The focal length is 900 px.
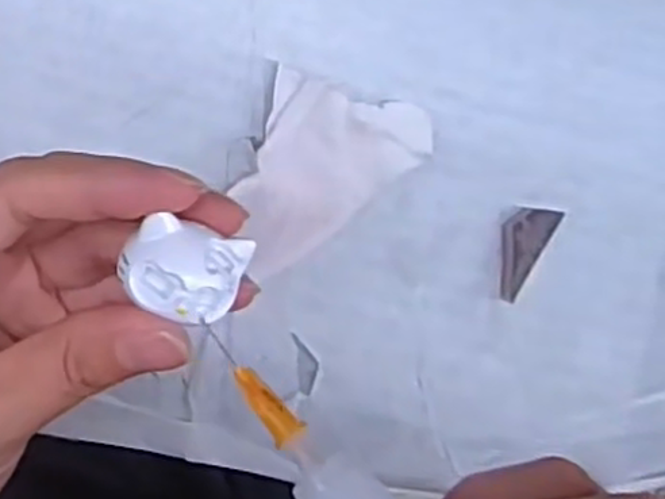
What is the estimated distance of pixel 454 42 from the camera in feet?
1.186

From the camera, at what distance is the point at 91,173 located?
176mm

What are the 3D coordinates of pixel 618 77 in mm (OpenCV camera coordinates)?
(106, -69, 395)

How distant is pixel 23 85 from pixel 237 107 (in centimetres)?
7.9

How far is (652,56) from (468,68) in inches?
3.19

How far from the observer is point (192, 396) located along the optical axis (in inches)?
13.10

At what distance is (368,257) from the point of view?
355mm

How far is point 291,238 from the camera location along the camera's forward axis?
33.5 cm

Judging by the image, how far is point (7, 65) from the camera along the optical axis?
0.963ft

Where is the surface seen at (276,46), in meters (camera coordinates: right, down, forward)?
(-0.022, -0.075, 0.334)

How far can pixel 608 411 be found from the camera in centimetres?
40.6

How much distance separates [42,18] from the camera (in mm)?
297

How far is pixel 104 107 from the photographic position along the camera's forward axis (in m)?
0.309

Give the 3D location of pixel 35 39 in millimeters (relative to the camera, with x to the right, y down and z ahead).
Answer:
(-103, -73, 296)
